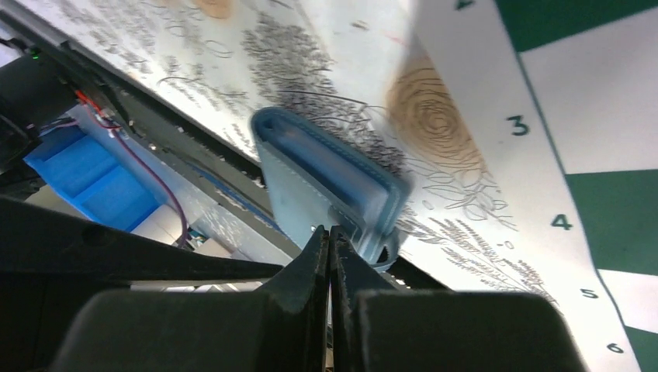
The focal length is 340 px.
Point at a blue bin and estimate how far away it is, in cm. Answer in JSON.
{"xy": [71, 162], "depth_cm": 66.3}
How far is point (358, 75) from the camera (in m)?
0.114
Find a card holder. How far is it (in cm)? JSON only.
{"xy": [332, 189], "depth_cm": 14.7}
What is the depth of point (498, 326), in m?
0.031
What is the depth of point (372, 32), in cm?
9.8
